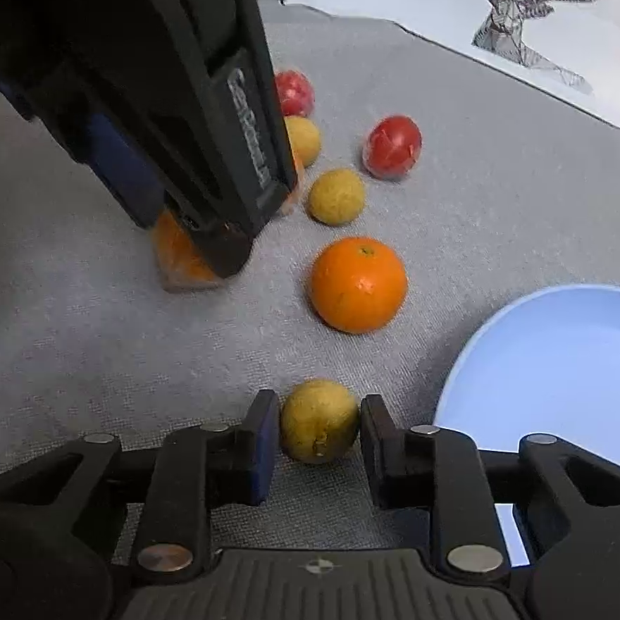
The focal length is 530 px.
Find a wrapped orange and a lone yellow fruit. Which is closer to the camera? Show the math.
Wrapped orange: at (178, 259), depth ~ 19.0 cm
Lone yellow fruit: at (319, 422), depth ~ 13.9 cm
Compare the depths: 13.9 < 19.0
Answer: lone yellow fruit
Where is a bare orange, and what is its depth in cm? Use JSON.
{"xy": [358, 285], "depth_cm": 19.2}
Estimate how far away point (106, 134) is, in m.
0.155
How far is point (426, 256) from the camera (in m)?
0.242
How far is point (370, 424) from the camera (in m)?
0.120
